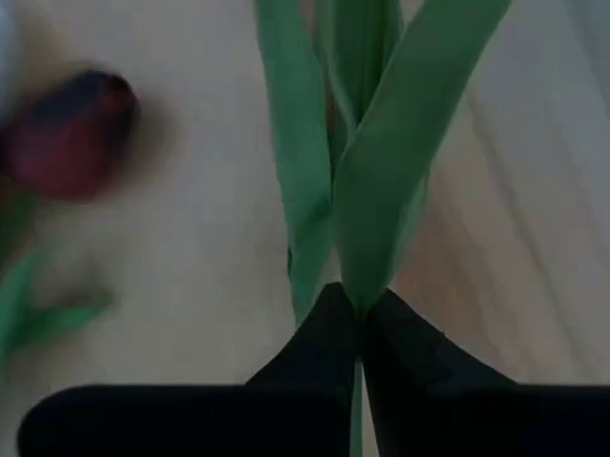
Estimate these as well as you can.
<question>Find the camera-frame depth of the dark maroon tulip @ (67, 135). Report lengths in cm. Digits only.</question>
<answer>12.0</answer>
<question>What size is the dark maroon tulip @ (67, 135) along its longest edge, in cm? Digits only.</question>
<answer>4.1</answer>
